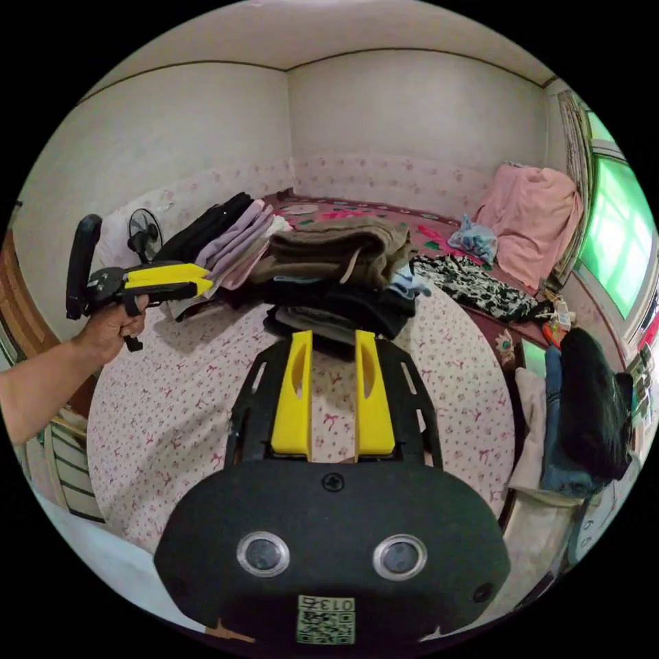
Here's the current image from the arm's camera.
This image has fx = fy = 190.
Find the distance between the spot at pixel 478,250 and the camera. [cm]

about 97.4 cm

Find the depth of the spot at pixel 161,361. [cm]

about 44.3 cm

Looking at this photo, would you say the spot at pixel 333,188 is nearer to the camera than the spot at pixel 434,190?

no

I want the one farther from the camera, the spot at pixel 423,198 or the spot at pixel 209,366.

the spot at pixel 423,198

